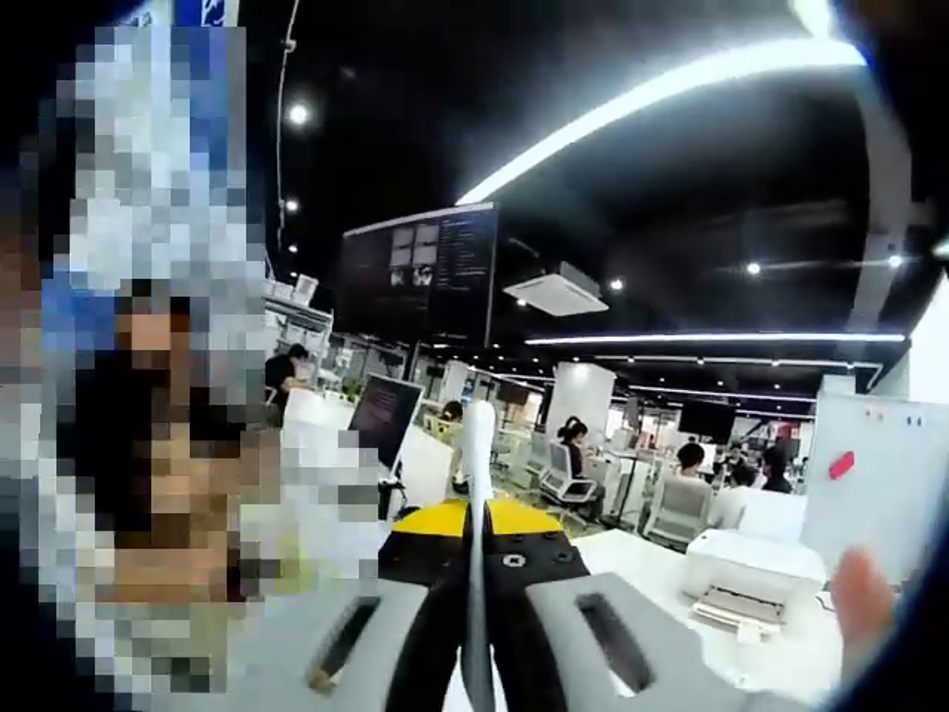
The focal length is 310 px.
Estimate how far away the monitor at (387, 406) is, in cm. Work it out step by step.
Physical size ≈ 20.8 cm
Edge pixels: (371, 447), (398, 379)
Apparent size = √((398 − 371)² + (447 − 379)²) = 73 px
Depth = focal length × physical size / apparent size = 310 × 20.8 / 73 = 88.3 cm
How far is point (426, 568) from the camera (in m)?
0.065
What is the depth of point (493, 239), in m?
0.688
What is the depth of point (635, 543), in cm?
86.5
